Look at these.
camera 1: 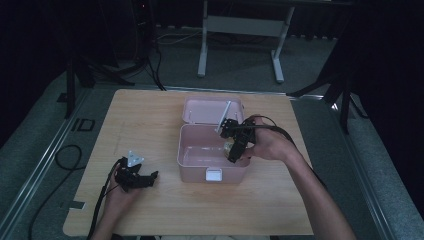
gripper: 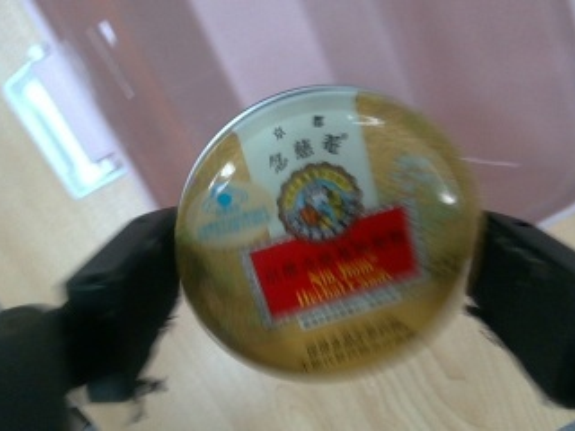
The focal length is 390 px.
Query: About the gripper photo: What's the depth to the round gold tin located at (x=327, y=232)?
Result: Looks like 8.3 centimeters.
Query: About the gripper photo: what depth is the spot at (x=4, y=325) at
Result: Around 6.1 centimeters.
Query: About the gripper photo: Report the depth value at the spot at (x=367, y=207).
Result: Maybe 8.2 centimeters.
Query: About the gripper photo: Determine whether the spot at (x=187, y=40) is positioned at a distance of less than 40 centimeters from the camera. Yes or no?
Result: yes
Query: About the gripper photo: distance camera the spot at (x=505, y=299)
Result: Somewhere near 8.3 centimeters.
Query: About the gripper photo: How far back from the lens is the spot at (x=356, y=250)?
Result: That's 8.4 centimeters.
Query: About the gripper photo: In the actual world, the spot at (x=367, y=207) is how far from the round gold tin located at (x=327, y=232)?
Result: My estimate is 1.0 centimeters.
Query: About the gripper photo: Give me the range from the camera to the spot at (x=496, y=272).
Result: Roughly 8.5 centimeters.
